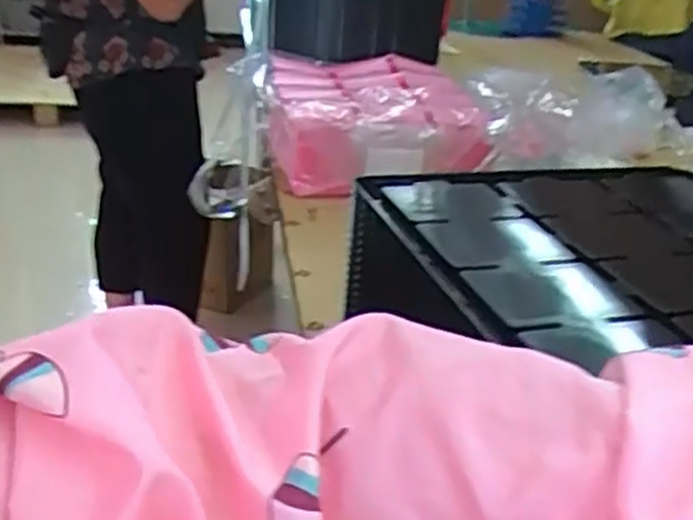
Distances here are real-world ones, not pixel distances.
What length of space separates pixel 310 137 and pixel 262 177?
955 mm

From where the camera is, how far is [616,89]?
6.033ft

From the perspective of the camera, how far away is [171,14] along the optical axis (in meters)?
1.494

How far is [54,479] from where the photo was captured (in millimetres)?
195

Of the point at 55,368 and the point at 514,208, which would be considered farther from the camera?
the point at 514,208

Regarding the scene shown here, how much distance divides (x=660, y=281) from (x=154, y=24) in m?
1.199

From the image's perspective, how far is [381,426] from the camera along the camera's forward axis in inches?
9.35

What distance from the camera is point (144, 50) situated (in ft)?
5.044

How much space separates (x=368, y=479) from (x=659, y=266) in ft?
1.360

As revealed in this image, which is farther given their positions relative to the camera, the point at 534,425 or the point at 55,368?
the point at 534,425

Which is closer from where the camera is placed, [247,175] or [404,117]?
[404,117]

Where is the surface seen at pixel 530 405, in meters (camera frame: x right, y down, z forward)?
(0.054, 0.043, 0.235)

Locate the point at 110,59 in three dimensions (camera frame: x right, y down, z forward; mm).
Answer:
(-460, -393, 1600)

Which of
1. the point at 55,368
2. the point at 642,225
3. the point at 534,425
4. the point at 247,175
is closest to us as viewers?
the point at 55,368

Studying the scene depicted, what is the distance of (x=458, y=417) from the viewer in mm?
231

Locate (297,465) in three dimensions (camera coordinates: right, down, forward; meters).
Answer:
(-0.013, 0.056, 0.220)

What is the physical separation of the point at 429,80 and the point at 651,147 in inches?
21.04

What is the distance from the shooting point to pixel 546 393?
236mm

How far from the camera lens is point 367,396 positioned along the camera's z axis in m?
0.242

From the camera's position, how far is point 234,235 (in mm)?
1948

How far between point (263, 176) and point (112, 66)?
55.3 centimetres

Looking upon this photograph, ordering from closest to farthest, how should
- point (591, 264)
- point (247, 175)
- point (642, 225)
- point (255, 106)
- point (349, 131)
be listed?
point (591, 264) → point (642, 225) → point (349, 131) → point (255, 106) → point (247, 175)

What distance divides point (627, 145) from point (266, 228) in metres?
0.971
